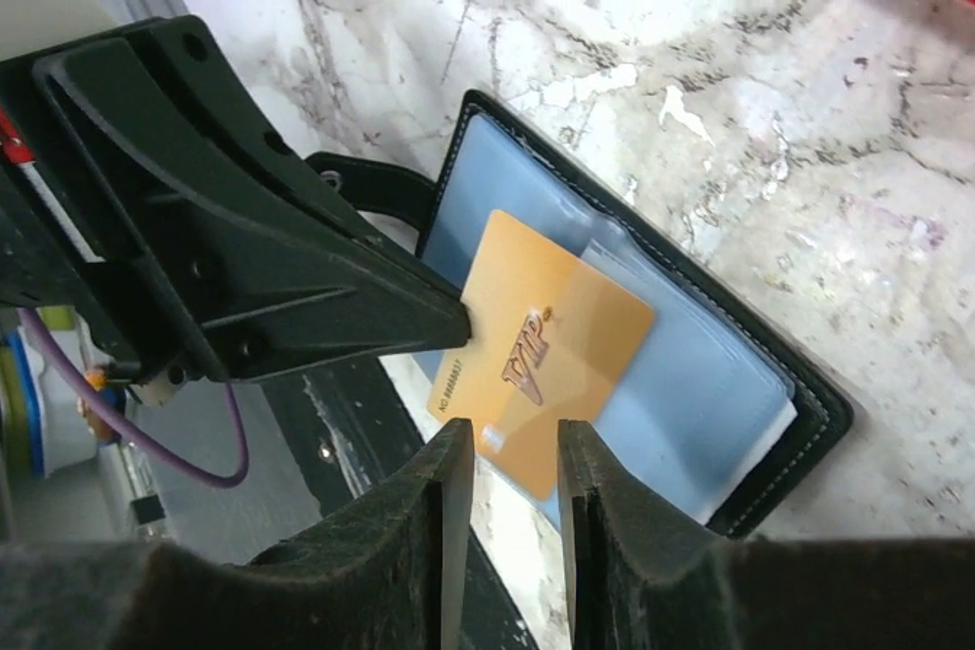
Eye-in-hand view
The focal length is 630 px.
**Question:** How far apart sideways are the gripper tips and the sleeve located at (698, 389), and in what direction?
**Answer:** Right 0.046 metres

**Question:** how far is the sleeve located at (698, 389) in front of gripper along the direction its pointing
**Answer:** Approximately 0.013 metres

